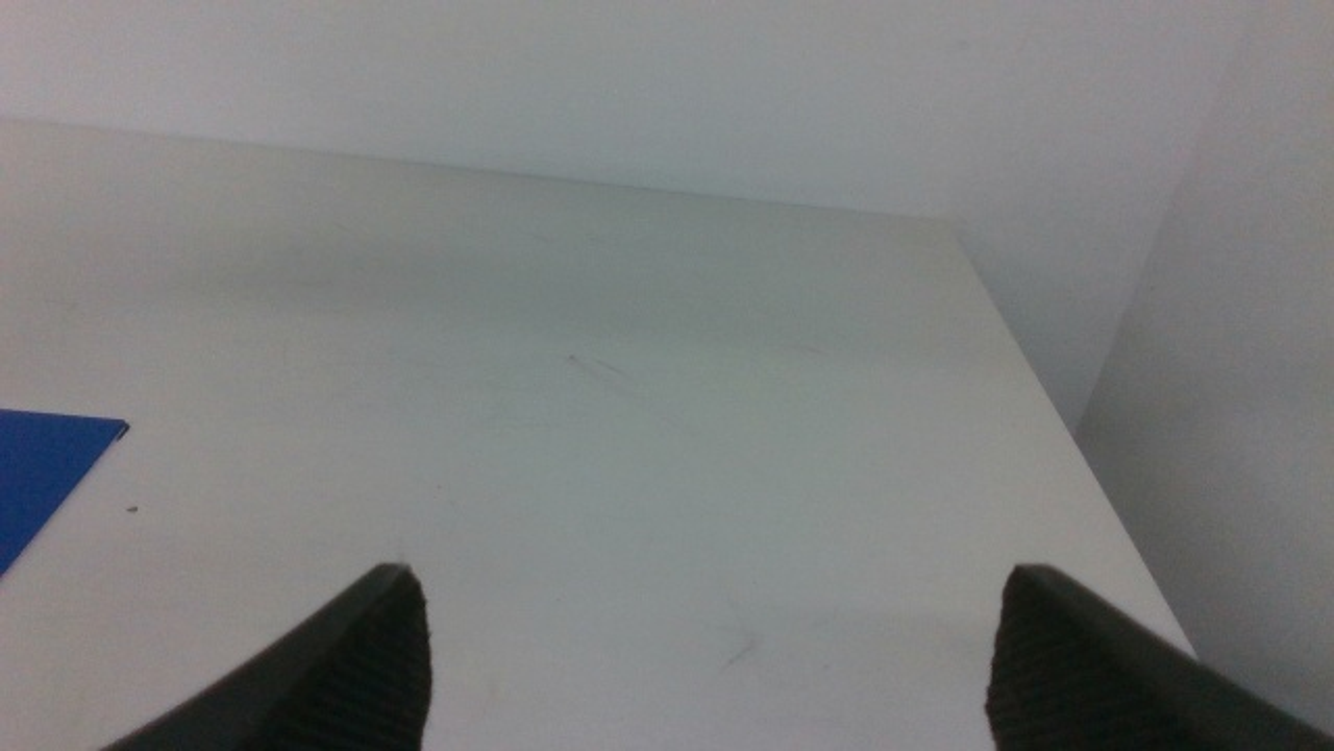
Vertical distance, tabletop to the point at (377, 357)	0.0 cm
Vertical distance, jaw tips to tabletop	13.6 cm
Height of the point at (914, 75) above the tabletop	9.4 cm
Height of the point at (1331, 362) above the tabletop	2.0 cm
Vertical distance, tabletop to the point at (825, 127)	5.5 cm
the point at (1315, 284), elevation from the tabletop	4.6 cm
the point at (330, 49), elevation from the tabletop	6.9 cm
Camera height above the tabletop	22.4 cm
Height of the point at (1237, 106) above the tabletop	10.3 cm
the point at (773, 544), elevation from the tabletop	0.0 cm
